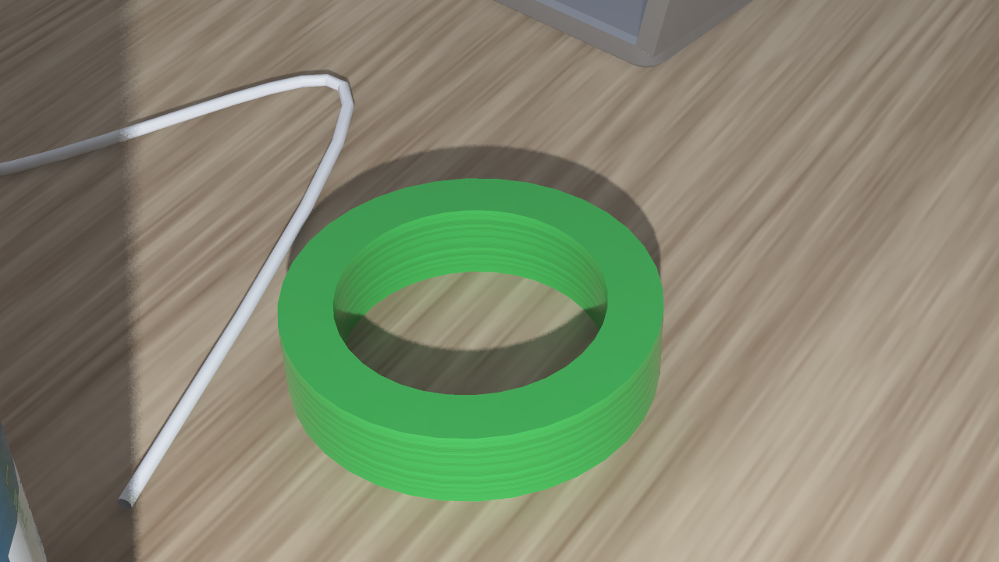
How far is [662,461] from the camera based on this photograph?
1.388 ft

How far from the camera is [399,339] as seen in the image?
461mm

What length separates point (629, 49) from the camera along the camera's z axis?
0.559 m

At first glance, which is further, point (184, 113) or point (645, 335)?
point (184, 113)

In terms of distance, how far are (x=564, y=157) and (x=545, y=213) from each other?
6.4 centimetres

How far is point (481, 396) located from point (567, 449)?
0.027 m

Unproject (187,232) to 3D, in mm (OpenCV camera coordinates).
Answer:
(-98, -15, 500)

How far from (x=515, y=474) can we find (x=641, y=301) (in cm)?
6.2

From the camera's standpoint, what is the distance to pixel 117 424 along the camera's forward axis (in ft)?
1.439

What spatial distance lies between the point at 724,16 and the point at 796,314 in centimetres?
15.7

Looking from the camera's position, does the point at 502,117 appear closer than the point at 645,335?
No

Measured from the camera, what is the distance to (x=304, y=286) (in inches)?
17.45

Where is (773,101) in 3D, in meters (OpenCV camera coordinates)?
(0.094, -0.062, 0.545)

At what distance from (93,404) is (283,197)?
10.2 centimetres

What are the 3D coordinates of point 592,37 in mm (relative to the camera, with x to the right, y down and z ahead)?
(33, -87, 569)

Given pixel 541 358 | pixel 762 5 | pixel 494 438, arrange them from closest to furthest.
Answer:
pixel 494 438 → pixel 541 358 → pixel 762 5

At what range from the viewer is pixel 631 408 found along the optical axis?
42.2 cm

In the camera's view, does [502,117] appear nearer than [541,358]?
No

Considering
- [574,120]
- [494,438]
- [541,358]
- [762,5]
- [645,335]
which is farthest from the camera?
[762,5]

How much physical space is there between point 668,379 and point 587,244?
0.147ft

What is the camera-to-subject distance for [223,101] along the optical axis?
54.8cm

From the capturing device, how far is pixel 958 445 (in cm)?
42.5

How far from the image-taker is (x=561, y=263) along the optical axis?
467 millimetres
